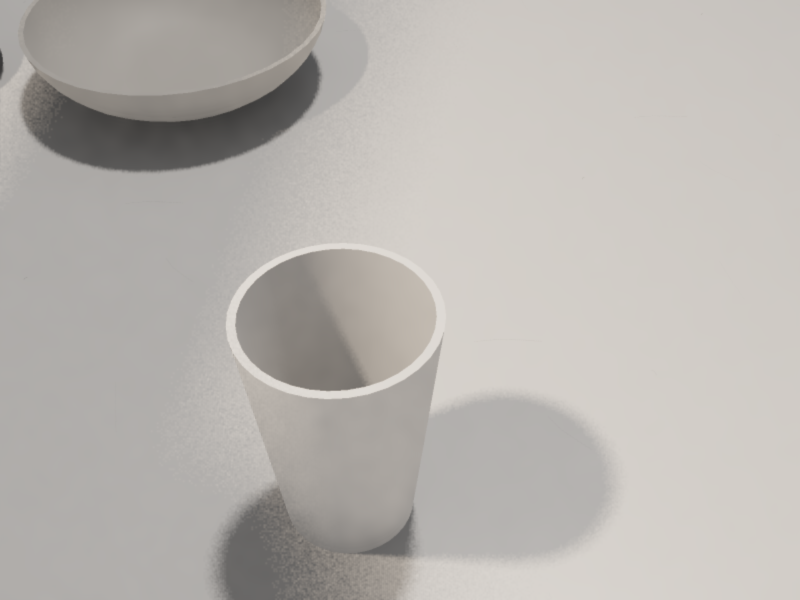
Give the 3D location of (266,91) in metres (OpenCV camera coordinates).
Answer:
(-0.075, -0.118, 0.567)

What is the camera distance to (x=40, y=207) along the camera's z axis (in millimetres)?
534

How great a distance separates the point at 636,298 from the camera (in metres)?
0.48

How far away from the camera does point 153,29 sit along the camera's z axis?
653 mm

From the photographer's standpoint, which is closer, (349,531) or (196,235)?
(349,531)

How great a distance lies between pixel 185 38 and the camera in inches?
25.64

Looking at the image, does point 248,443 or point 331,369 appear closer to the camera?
point 331,369

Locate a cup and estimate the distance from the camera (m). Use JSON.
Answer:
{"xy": [340, 346], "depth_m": 0.378}

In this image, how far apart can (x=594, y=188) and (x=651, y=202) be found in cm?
3.1

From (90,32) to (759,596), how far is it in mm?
505

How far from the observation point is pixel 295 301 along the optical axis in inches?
14.12

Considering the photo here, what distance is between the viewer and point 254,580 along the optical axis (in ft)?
1.22

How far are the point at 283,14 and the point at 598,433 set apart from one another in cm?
36.1

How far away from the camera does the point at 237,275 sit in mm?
494

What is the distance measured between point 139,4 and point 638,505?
46.1 cm

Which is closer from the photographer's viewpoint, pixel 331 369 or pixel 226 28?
pixel 331 369

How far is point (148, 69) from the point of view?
24.61 inches

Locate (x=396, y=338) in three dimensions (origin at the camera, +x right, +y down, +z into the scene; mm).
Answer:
(-1, 14, 366)
